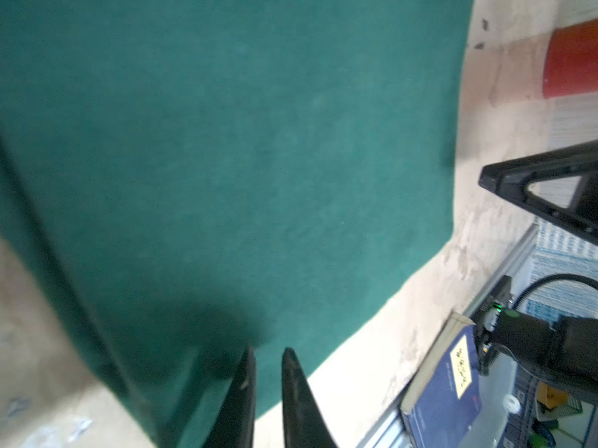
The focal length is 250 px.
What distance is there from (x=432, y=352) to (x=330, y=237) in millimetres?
260

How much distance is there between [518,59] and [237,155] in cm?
39.7

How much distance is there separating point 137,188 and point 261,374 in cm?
10.2

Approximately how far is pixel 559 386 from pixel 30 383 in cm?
49.3

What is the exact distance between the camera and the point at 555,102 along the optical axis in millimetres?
478

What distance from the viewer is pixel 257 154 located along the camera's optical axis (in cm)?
9.0

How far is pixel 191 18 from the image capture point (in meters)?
0.069

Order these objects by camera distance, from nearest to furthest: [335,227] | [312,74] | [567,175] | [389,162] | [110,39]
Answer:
[110,39], [312,74], [335,227], [389,162], [567,175]

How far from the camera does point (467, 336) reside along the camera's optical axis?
0.335 m

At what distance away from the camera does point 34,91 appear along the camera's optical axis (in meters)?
0.052

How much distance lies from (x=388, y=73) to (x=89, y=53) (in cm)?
12.6

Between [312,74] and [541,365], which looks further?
[541,365]

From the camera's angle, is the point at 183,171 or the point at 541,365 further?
the point at 541,365

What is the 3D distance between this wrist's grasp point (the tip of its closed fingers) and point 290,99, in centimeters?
9.3

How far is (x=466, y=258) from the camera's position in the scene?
1.081 feet

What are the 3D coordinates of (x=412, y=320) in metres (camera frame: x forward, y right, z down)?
(0.260, 0.108, 0.087)

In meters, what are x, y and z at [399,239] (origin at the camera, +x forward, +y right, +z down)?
(0.190, 0.071, 0.010)

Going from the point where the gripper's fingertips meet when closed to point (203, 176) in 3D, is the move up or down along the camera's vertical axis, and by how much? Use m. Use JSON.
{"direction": "up", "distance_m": 0.063}

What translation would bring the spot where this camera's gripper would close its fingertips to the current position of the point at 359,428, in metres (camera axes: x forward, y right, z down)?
(0.137, 0.063, 0.119)

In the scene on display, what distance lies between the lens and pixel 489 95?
284mm

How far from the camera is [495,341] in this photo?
0.394 metres

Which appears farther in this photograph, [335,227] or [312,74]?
[335,227]

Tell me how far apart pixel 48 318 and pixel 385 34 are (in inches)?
6.92

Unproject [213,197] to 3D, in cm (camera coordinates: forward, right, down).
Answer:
(8.2, -2.9, -0.8)

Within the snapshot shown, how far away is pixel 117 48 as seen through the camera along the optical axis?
0.196 ft

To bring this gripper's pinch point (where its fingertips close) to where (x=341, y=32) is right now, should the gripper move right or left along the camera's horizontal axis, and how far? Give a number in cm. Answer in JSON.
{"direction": "right", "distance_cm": 2.9}

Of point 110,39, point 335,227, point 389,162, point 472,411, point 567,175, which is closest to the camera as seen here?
point 110,39
